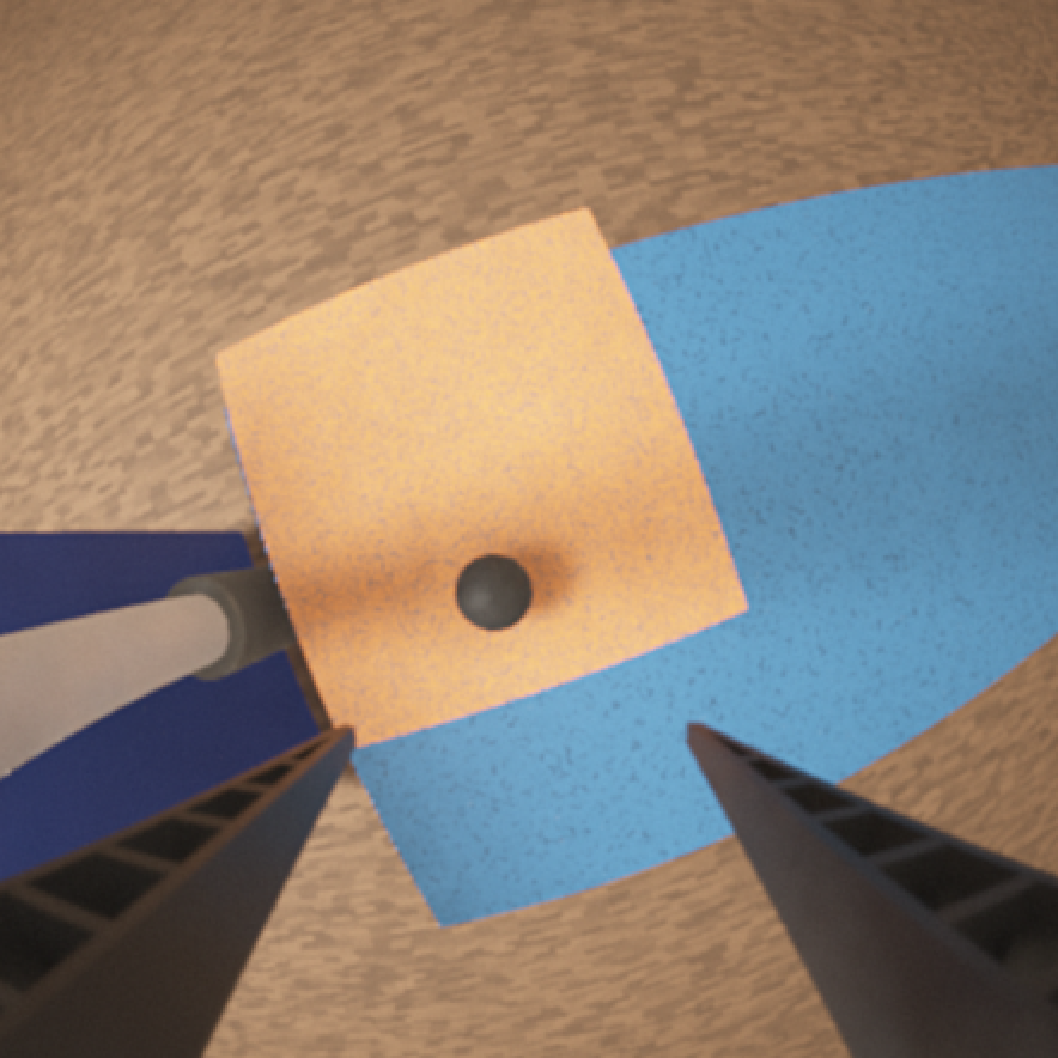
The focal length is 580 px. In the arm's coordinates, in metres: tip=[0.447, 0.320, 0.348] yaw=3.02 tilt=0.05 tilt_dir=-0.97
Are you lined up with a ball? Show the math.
Ball: at (494, 592)
Spot straight below the gripper: (533, 582)
Offset right in the picture: about -0.026 m
Offset up in the picture: about -0.001 m
Picture right, in the arm's axes = (cos(yaw), sin(yaw)) = (cos(3.02), sin(3.02)) = (-0.993, 0.121)
Picture up, in the arm's axes = (-sin(yaw), cos(yaw)) = (-0.121, -0.993)
Move = offset right * picture right + offset up * picture up = -0.026 * (-0.993, 0.121) + (-0.001) * (-0.121, -0.993) = (0.026, -0.002) m
Target = tip + move = (0.447, 0.320) + (0.026, -0.002) = (0.473, 0.318) m
Length of the move = sqrt(0.026^2 + (-0.002)^2) = 0.026 m
Lined up (within 0.02 m)? 0.026 >= 0.02, so no
